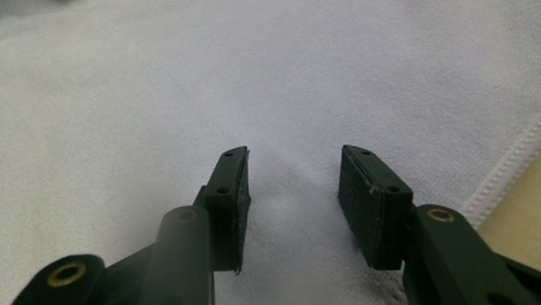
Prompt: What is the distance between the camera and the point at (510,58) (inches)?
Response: 5.9 inches

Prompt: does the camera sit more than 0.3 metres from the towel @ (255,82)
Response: no

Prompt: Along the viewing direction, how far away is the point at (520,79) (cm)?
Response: 14.4 centimetres

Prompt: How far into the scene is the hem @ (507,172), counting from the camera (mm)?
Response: 123 millimetres

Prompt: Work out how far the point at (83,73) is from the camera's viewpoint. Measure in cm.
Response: 20.8 centimetres

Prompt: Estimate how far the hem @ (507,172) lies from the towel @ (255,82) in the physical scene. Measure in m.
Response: 0.136 metres

